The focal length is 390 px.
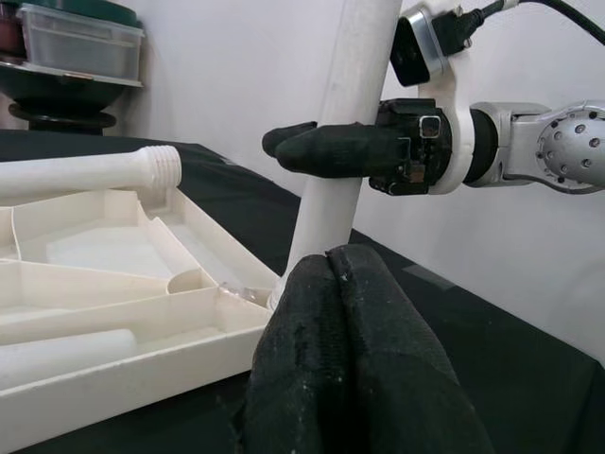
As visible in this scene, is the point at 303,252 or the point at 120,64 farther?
the point at 120,64

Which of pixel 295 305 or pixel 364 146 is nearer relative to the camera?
pixel 295 305

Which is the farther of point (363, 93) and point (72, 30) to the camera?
point (72, 30)

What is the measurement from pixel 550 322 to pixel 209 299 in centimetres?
36.1

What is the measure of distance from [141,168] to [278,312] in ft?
1.296

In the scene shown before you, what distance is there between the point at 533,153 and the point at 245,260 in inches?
9.68

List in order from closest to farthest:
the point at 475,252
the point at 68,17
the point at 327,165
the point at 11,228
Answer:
1. the point at 327,165
2. the point at 11,228
3. the point at 475,252
4. the point at 68,17

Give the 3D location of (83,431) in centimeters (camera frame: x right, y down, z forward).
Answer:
(-11.5, 10.8, 19.5)

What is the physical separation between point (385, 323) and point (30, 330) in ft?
0.780

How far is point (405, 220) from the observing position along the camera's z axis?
0.521m

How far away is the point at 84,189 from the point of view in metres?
0.394

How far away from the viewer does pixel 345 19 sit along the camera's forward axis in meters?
0.214

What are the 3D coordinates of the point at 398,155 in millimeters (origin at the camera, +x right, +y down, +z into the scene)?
(55, -40, 227)

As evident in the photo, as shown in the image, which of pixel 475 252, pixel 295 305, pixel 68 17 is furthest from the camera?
pixel 68 17

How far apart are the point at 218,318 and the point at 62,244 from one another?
0.179m

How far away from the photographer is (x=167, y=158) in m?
0.439

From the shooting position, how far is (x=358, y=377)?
6.1cm

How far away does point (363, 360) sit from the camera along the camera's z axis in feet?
0.200

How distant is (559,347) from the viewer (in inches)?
14.76

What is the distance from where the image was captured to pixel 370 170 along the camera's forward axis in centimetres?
22.2

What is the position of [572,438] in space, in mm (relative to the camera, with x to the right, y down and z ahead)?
(190, 154, 270)

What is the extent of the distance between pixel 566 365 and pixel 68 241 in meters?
0.480

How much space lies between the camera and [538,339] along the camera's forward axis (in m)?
0.383
